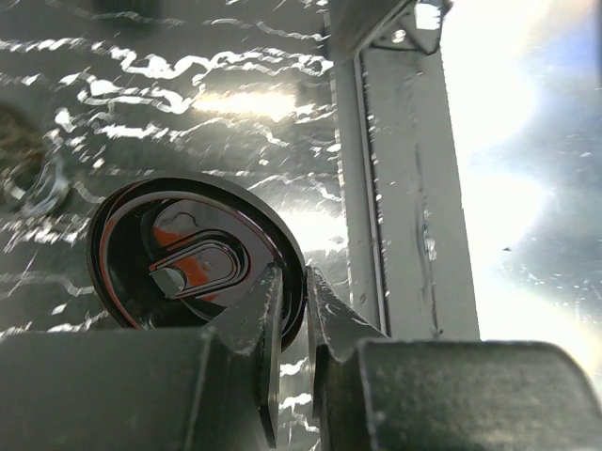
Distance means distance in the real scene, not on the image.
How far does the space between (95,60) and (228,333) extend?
0.404m

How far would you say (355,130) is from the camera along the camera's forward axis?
0.446 m

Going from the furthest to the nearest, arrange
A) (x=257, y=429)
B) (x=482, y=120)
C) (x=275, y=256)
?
1. (x=482, y=120)
2. (x=275, y=256)
3. (x=257, y=429)

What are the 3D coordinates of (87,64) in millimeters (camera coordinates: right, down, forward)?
(-220, -169, 371)

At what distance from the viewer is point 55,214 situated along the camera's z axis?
345 mm

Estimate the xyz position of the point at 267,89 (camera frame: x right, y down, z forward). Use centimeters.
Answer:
(-4.0, -16.0, 42.0)

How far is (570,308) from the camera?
0.489 m

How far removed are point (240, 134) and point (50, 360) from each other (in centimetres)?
39.2

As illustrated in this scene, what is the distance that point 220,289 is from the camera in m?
0.160

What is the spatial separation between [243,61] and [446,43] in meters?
0.282

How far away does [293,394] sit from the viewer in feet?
1.251

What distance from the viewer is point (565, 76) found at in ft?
1.788

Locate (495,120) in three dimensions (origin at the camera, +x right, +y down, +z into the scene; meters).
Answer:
(0.264, -0.148, 0.498)

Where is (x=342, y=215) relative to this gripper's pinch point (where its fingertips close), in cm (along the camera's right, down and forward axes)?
(4.9, -3.5, 27.4)

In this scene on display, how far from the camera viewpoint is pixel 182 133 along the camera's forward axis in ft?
1.270

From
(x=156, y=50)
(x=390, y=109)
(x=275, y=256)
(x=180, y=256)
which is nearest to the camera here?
(x=275, y=256)

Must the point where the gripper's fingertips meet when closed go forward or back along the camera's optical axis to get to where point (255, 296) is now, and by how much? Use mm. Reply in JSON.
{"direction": "back", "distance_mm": 42}

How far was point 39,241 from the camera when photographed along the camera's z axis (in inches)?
13.34

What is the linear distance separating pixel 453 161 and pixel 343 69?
18.2cm

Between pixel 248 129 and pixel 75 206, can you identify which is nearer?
pixel 75 206

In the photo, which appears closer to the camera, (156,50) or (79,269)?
(79,269)

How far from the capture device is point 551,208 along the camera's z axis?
50.4 centimetres

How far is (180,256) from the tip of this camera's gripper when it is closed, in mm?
51

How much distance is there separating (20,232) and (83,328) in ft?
0.348

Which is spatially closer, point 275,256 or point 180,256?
point 275,256

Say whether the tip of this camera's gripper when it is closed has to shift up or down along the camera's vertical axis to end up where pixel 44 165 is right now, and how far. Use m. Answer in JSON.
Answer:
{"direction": "up", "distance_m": 0.066}

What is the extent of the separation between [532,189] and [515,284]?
136mm
